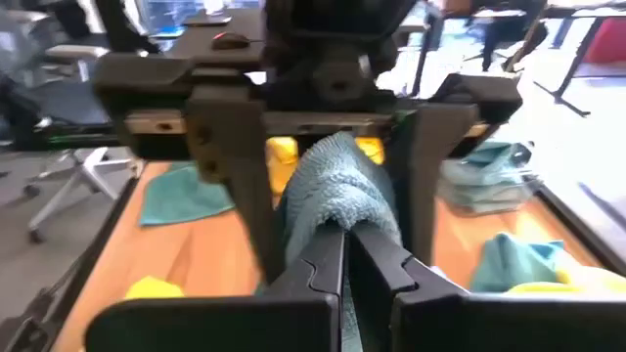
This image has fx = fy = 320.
Input: Could you tell me how far apart point (380,123) and point (558,66) really are? Report lengths in mm. Answer in a sentence.
Output: Point (558,66) lies at a distance from point (380,123) of about 4321 mm.
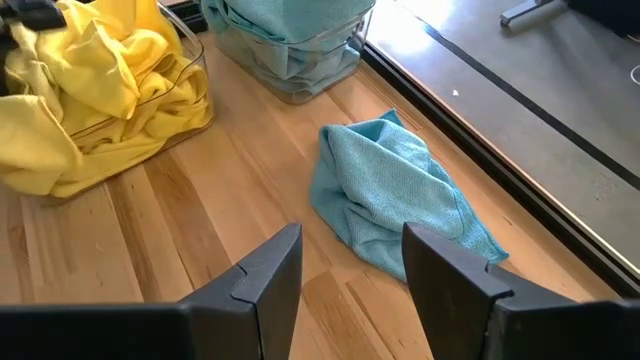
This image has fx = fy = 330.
Input: Could you tell me how far apart point (278,93) and point (15,28) really are? Report lengths in mm. Answer in a sentence.
Output: Point (15,28) lies at a distance from point (278,93) of about 280 mm.
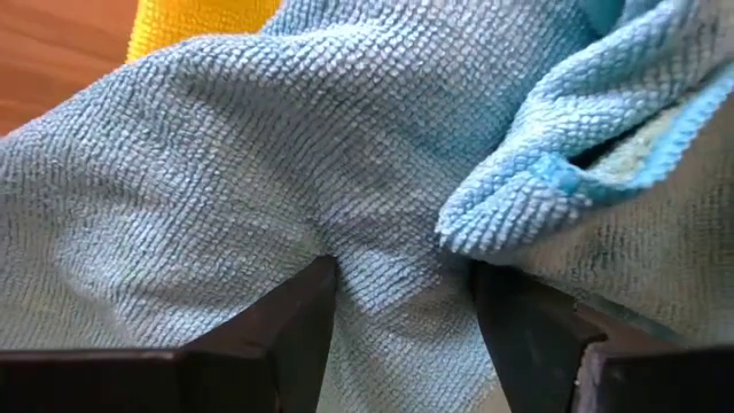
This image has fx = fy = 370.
Input: Could you tell me how far apart point (361,88) and point (454,396) really are? Report lengths in mm. Answer in a sentence.
Output: Point (454,396) lies at a distance from point (361,88) of about 89 mm.
